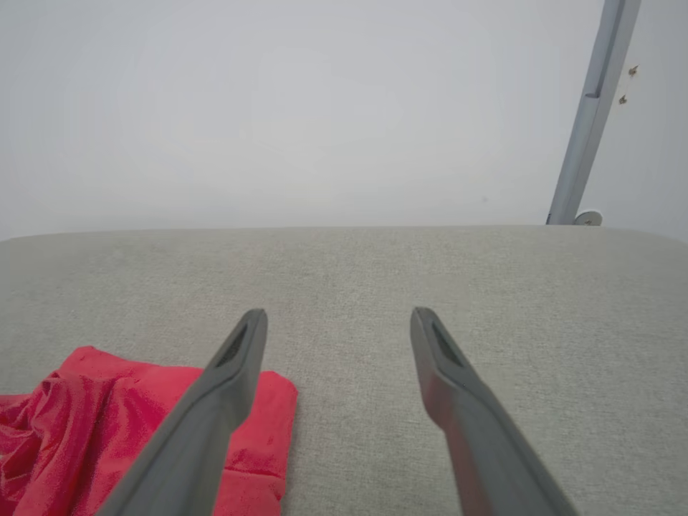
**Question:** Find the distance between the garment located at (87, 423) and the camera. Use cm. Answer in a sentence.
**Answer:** I'd estimate 18.7cm.

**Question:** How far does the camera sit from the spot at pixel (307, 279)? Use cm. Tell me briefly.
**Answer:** Somewhere near 37.1cm.

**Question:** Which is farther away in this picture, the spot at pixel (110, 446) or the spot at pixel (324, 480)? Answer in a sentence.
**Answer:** The spot at pixel (324, 480) is deeper.

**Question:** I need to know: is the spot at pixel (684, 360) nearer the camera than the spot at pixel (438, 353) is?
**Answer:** nope

